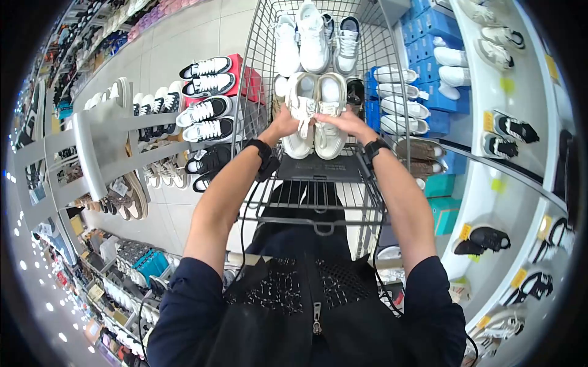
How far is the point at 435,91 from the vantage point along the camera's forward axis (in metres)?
0.75

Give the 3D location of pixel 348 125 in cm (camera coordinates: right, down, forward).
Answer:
(13.3, -13.7, 42.5)

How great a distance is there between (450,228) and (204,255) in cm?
127.9

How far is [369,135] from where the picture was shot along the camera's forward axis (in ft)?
1.28

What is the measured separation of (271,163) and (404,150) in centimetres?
69.1

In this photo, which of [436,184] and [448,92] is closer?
[448,92]

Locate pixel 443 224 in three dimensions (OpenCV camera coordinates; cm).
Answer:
(88.4, 24.5, 82.9)

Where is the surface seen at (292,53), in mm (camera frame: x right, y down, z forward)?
(-2, -483, 585)

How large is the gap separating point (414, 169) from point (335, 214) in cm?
46.7

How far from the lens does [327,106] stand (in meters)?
0.46

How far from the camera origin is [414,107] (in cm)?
74.8

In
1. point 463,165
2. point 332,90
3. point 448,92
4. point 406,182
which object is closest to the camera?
point 406,182

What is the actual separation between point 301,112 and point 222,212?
1.089 feet

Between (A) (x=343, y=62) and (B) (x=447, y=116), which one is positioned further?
(B) (x=447, y=116)

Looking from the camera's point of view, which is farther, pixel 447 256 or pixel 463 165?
pixel 463 165

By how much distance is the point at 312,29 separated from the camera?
450 millimetres

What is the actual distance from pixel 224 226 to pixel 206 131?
0.59m

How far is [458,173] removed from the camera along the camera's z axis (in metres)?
0.95

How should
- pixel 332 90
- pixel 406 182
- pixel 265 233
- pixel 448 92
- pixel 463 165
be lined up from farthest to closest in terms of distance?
pixel 463 165
pixel 448 92
pixel 265 233
pixel 332 90
pixel 406 182

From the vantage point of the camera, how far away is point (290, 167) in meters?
0.62

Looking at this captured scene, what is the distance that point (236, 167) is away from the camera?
32.7 cm

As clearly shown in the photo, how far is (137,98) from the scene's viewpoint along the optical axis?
78.7cm

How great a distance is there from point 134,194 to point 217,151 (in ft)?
1.38
